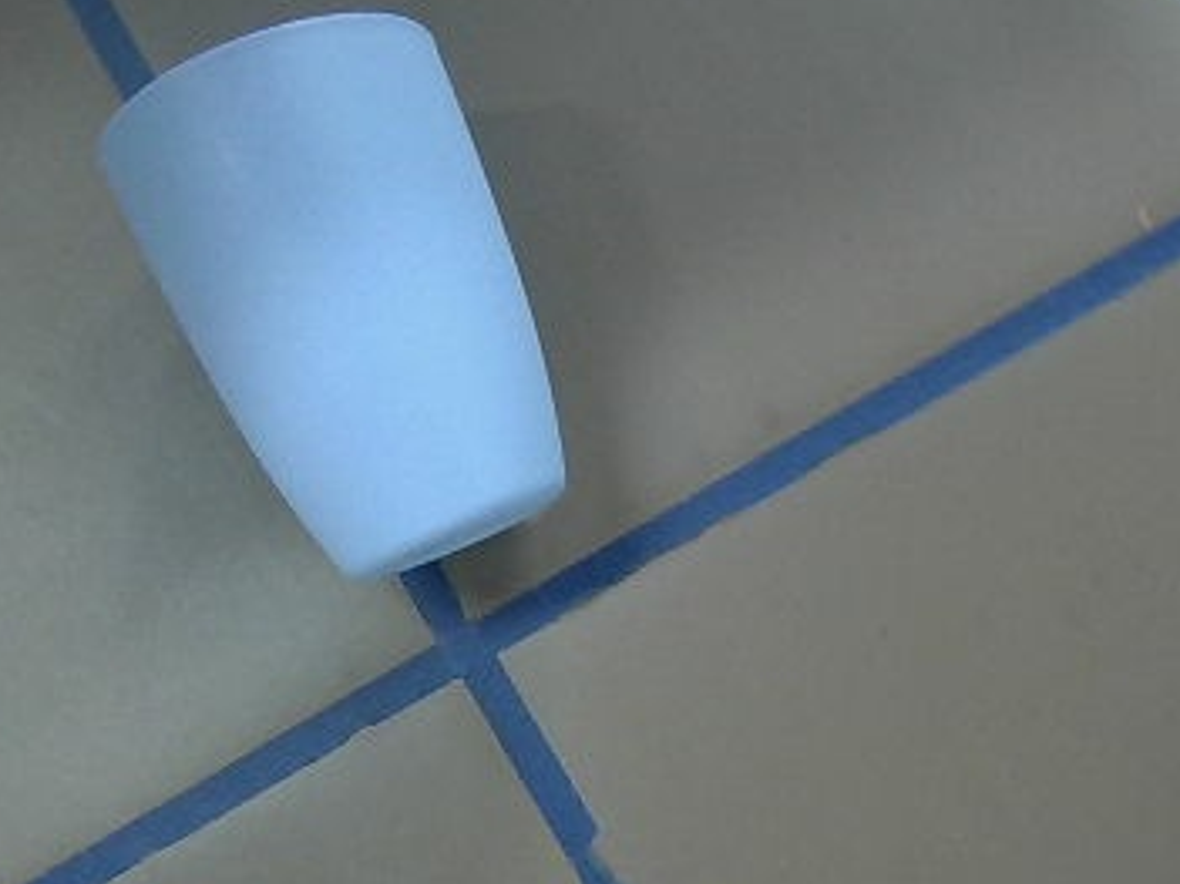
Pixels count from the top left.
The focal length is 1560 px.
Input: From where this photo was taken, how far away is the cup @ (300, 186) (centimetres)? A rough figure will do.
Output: From the lens, the cup @ (300, 186) is about 32 centimetres away.
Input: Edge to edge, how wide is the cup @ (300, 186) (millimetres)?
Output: A gripper closing on the cup @ (300, 186) needs an opening of about 69 millimetres.
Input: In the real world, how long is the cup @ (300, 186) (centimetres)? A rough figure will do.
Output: In the real world, the longest dimension of the cup @ (300, 186) is about 11 centimetres.
